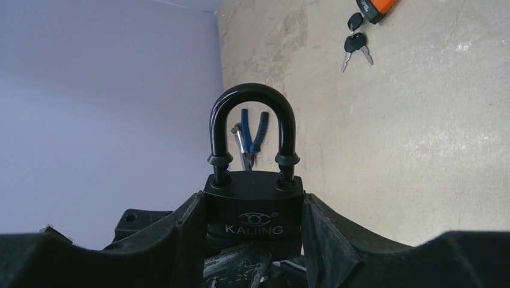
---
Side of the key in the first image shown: right.
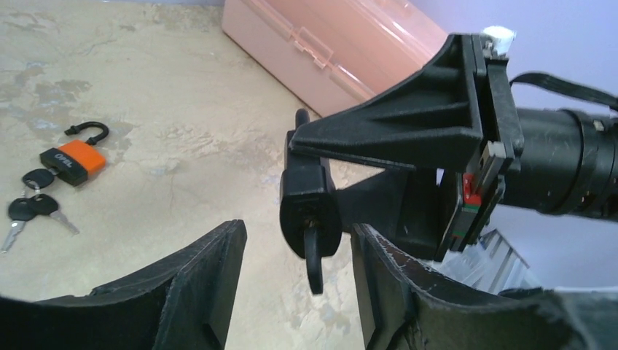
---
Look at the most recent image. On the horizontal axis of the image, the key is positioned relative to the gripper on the left.
